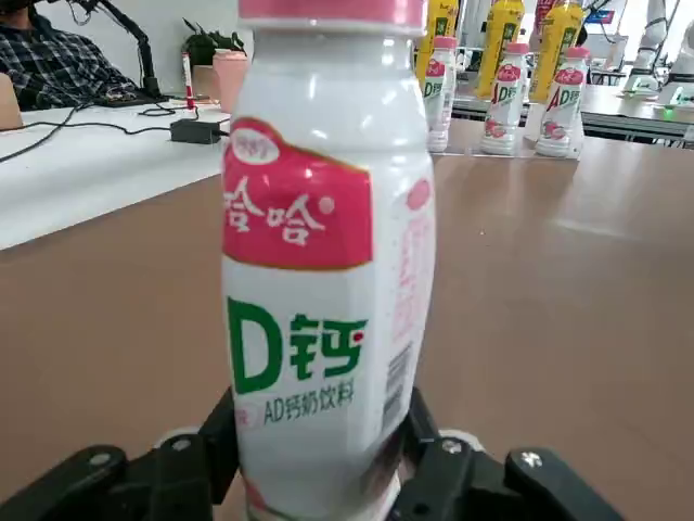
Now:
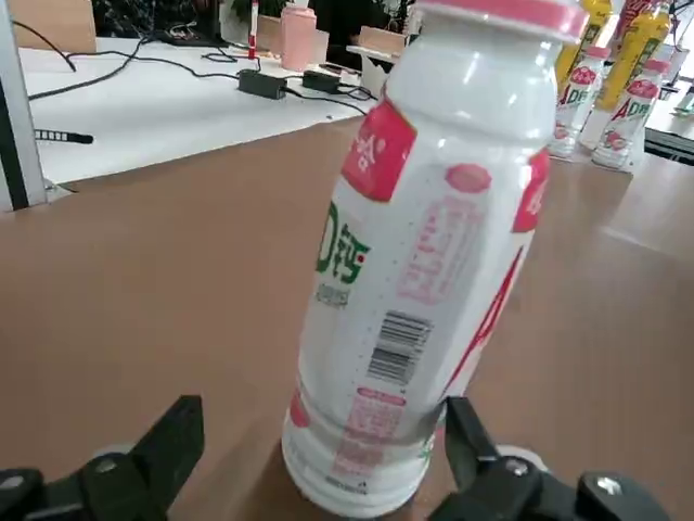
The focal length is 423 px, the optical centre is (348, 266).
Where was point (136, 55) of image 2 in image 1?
[66, 123]
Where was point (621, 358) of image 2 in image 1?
[566, 354]
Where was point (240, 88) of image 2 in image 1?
[172, 138]
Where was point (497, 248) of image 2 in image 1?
moved
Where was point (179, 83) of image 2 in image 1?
[107, 143]
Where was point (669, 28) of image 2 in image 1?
[586, 17]
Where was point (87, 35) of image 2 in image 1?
[10, 110]
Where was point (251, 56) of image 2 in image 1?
[190, 106]
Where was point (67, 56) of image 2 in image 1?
out of view
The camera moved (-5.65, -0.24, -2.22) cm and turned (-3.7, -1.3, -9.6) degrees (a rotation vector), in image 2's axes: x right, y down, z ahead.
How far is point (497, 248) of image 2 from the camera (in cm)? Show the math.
Match in image 1: it moved, so can't triangulate
Depth by eye: about 11.0 cm
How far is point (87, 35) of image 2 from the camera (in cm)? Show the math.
Match in image 1: (10, 110)
Lens distortion: small
Without the rotation = (10, 110) rotated by (3.7, 1.3, 9.6) degrees = (49, 26)
Disparity in x = 49 - 87 = -38 px
Pixels from centre = 49 - 348 = -299 px
Depth = (focal length * move right - pixels from centre * move ahead) / disparity = (423 * (-5.65) - (-299) * (-2.22)) / (-38) = (-2389.95 - 663.78) / (-38) = -3053.73 / (-38) = 80.4 cm
